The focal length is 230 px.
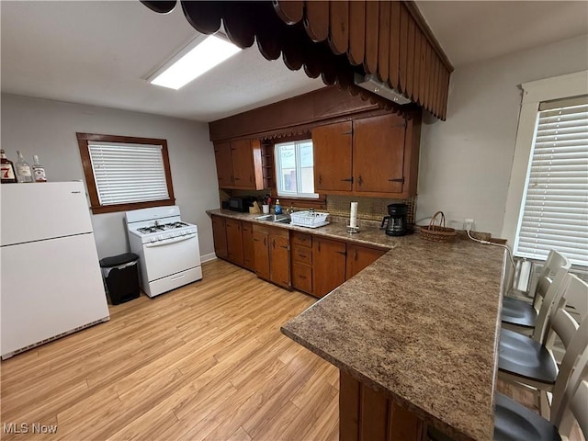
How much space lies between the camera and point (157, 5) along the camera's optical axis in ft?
1.96

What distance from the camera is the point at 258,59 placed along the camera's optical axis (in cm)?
174

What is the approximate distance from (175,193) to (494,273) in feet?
13.1

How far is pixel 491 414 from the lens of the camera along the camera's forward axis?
60 centimetres

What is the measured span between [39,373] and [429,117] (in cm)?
408

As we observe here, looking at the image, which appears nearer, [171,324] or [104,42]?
[104,42]

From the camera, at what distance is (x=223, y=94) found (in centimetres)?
248

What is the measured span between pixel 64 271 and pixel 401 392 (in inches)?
120

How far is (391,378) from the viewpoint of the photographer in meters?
0.71

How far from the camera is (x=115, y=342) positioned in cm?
225

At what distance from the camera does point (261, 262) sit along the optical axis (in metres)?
3.36

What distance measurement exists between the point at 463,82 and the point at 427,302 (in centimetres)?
196

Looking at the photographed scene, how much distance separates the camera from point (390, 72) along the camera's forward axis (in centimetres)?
111

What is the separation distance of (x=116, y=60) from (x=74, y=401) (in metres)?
2.51

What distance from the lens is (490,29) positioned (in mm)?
1403

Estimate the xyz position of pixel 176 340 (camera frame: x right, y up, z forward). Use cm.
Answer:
(-114, -117, 224)

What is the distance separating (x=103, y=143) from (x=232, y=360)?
123 inches

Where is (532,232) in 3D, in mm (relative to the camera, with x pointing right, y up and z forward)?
(1913, -100, 1851)

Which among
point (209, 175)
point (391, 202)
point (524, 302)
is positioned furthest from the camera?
point (209, 175)

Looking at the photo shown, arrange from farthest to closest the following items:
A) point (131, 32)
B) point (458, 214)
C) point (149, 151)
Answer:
point (149, 151) → point (458, 214) → point (131, 32)

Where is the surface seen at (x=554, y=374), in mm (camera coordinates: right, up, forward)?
(1241, -733, 1099)

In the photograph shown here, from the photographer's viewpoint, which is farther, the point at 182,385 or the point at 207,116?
the point at 207,116

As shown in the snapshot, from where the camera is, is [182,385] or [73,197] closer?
[182,385]
